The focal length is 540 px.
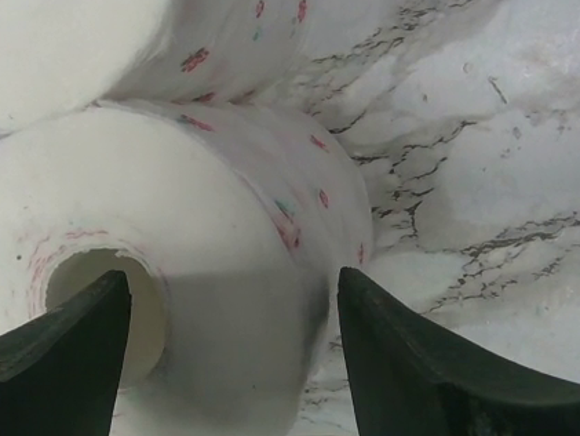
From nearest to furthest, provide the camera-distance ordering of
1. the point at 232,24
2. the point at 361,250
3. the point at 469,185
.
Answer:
the point at 232,24 < the point at 361,250 < the point at 469,185

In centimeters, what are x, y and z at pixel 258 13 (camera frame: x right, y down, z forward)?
(-1.0, -6.5, 17.1)

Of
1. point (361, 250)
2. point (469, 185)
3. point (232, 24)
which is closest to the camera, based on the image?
point (232, 24)

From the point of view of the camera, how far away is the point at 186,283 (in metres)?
0.129

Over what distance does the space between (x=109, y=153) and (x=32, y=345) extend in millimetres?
54

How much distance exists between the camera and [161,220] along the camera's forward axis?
12.8 centimetres

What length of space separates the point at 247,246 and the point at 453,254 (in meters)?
0.127

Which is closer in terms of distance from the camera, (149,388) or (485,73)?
(149,388)

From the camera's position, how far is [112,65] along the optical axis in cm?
12.5

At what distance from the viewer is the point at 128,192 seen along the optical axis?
129 mm

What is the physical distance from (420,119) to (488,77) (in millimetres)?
29

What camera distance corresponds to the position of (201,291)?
0.128 m

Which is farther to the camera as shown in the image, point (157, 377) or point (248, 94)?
point (248, 94)

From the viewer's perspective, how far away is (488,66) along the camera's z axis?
20.7cm

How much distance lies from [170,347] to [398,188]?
0.414ft

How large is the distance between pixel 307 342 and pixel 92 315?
50 millimetres

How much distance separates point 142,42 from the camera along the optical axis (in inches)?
4.82

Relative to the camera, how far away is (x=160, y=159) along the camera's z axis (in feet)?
0.409

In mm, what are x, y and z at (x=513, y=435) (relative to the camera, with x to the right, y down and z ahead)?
(20, 20, 50)

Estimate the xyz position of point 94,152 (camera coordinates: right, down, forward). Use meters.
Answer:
(-0.048, -0.016, 0.130)

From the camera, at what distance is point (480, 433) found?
0.057 meters

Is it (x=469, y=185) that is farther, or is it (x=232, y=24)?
(x=469, y=185)
